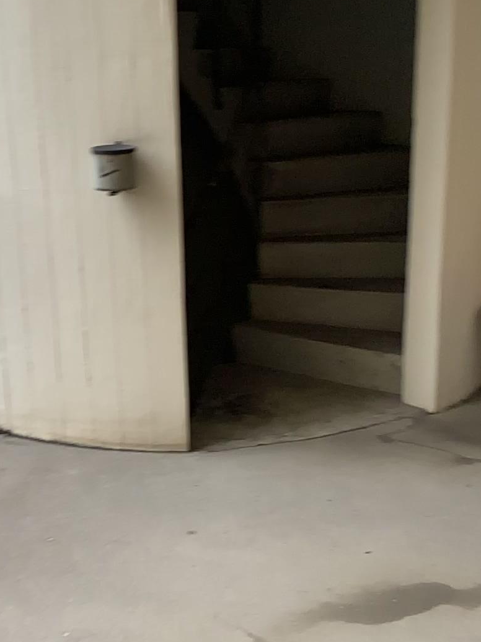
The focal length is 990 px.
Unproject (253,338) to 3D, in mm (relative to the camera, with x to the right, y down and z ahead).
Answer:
(59, 88, 4789)

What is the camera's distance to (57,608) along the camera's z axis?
2643 mm

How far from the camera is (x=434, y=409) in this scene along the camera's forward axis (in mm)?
4171

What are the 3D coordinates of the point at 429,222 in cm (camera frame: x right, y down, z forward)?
(76, -40, 405)

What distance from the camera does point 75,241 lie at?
3569mm

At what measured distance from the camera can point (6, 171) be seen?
11.7 ft

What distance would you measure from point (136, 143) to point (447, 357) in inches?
66.6

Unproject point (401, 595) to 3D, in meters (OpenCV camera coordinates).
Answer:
(0.44, 0.75, 2.73)

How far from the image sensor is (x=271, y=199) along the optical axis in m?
4.96

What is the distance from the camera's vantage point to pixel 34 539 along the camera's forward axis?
304 centimetres

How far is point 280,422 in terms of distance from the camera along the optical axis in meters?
4.05

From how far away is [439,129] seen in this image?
159 inches

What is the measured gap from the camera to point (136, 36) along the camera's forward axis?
3337mm
